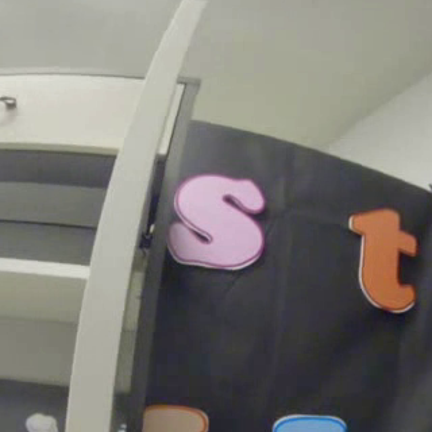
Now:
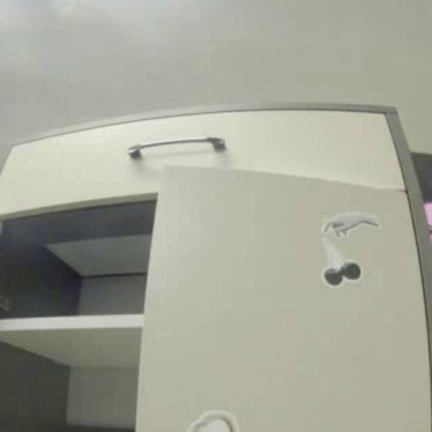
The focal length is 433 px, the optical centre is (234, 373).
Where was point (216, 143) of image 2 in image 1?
[8, 102]
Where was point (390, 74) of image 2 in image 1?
[280, 63]
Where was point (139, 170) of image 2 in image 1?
out of view
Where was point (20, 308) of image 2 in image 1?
out of view
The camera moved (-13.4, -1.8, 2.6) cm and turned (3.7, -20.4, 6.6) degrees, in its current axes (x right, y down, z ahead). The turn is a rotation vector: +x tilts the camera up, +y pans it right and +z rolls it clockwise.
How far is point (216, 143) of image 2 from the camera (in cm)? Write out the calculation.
In image 1: (8, 102)
Lens distortion: too large to triangulate
Depth ≈ 42.3 cm
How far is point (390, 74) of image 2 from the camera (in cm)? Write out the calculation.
In image 1: (280, 63)
Lens distortion: too large to triangulate
Depth ≈ 130.5 cm
